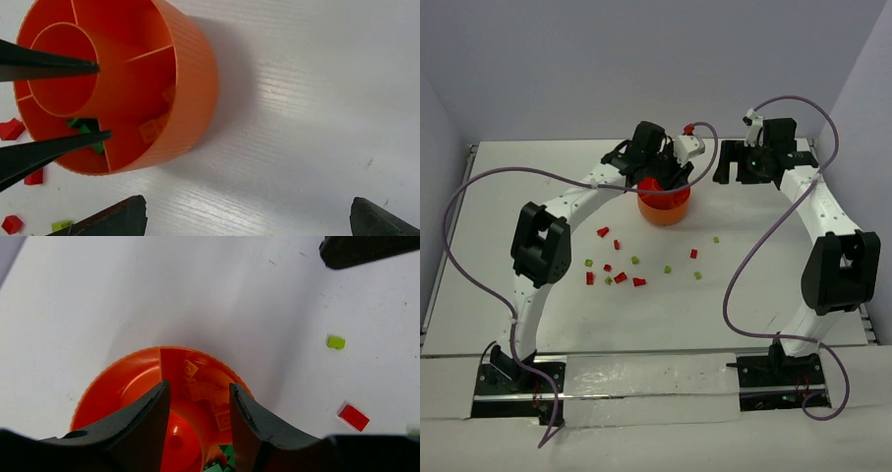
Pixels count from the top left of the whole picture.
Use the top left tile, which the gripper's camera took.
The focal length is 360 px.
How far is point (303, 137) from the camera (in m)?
0.313
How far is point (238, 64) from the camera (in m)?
0.325
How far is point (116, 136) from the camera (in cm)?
27.3
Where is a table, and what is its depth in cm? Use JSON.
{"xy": [371, 80], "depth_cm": 29.3}
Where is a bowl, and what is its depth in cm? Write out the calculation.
Position in the image: (189, 80)
Edges: (21, 25), (200, 138)
Apparent span = √((200 − 21)² + (138 − 25)²) = 212 px
Real span ≈ 16.3 cm
Distance = focal length × real span / apparent span = 360 × 16.3 / 212 = 27.7 cm
